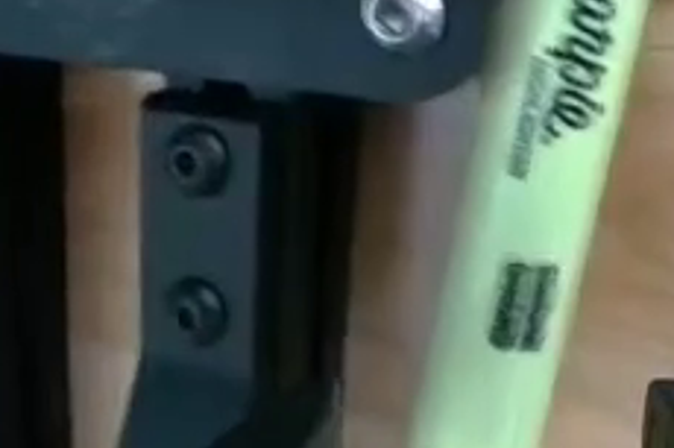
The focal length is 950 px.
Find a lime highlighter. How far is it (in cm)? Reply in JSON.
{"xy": [552, 112], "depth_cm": 11.2}
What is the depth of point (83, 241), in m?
0.164
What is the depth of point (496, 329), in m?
0.121
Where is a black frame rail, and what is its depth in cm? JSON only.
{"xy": [16, 314], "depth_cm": 15.8}
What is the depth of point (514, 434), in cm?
12.6
